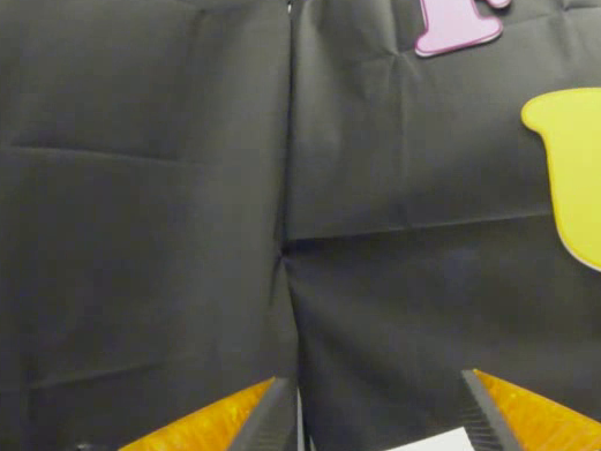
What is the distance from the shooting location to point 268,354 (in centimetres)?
76.5

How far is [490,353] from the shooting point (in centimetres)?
52.0

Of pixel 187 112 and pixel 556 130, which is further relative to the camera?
pixel 187 112

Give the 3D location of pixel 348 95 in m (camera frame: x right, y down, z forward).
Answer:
(0.103, -0.344, 0.801)

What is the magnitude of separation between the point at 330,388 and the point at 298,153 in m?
0.618

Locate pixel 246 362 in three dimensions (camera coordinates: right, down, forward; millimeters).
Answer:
(-125, 325, 726)

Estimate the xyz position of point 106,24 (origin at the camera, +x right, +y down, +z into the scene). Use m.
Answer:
(-0.399, -0.422, 0.539)

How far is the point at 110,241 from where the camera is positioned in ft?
1.846

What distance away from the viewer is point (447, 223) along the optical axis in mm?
590

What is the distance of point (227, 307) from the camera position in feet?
2.368

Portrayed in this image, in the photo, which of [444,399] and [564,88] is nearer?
[564,88]

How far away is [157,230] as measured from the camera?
2.084 feet

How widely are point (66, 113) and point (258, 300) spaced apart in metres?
0.565

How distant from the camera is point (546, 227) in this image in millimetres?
472

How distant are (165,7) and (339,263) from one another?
74.8 centimetres

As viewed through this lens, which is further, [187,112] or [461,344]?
[187,112]

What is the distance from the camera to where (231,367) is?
2.299 feet

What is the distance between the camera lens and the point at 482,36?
0.570 meters

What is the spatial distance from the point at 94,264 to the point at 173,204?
200 millimetres

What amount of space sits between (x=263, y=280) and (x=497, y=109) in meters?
0.611

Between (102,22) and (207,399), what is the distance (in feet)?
2.769
